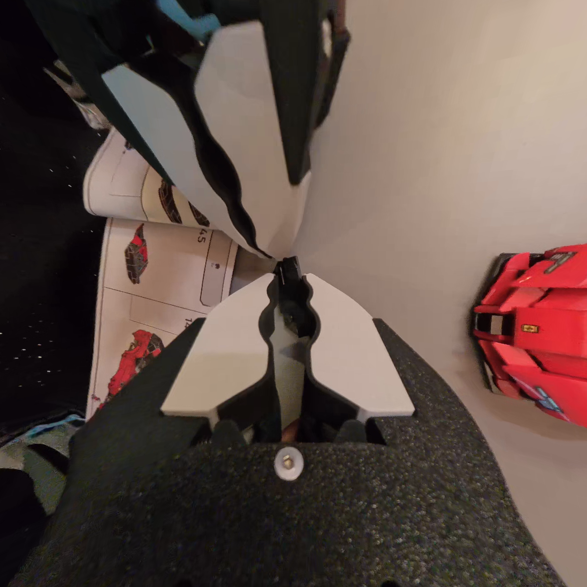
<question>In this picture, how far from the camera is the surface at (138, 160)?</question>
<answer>roughly 0.168 m</answer>
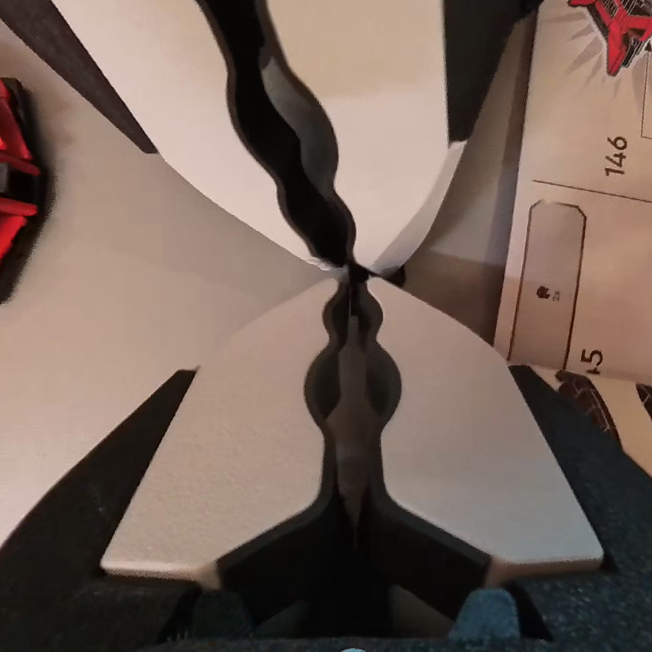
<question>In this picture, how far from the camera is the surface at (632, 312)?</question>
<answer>roughly 0.148 m</answer>
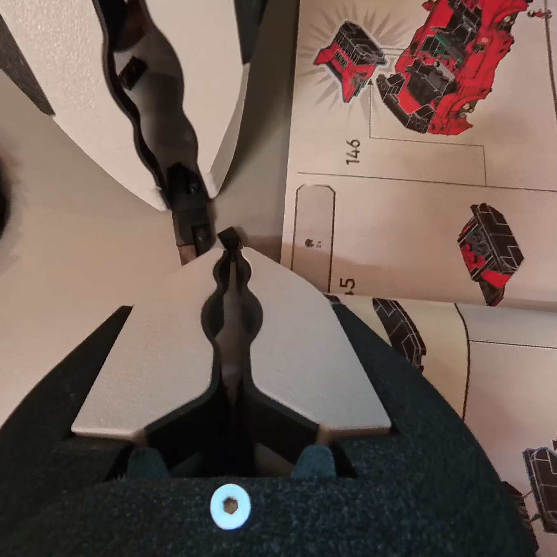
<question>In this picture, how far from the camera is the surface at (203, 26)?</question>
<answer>roughly 0.100 m</answer>
